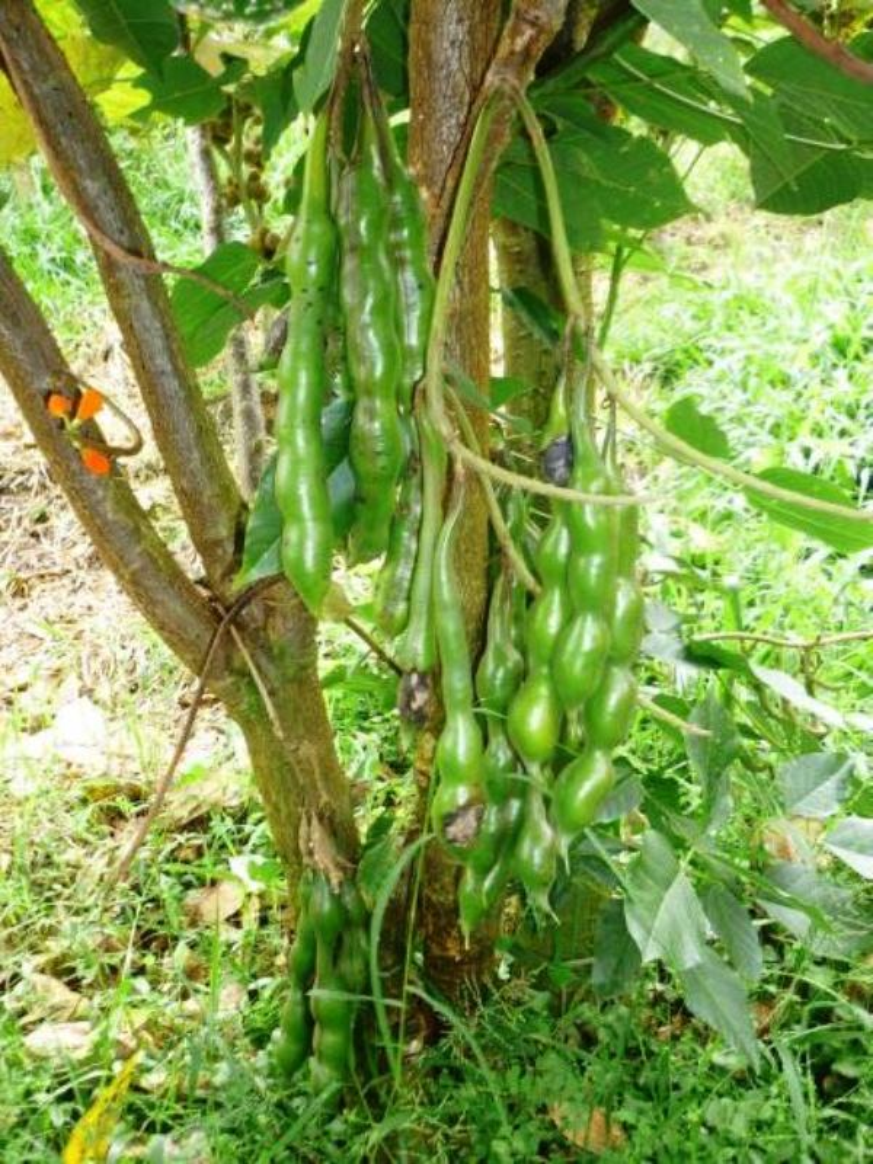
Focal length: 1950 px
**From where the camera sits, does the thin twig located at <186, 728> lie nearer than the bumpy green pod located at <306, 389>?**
No

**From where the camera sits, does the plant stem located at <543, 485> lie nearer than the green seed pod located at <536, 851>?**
Yes

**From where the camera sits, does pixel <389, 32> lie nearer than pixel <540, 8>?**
No

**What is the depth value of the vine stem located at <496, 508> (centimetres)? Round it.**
About 123 centimetres from the camera.

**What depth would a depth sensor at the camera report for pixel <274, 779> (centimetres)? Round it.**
Looks like 171 centimetres.

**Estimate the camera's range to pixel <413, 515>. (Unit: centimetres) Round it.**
Close to 128 centimetres.

